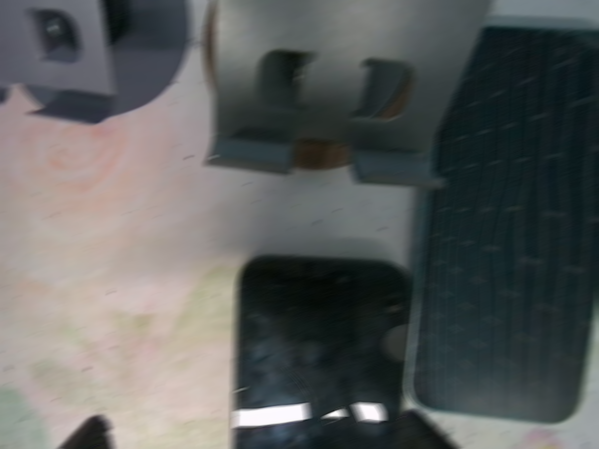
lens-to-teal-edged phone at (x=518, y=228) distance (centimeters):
14.2
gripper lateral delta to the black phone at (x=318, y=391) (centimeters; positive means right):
+3.2
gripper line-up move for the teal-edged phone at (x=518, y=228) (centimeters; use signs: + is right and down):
(+11.1, -2.4)
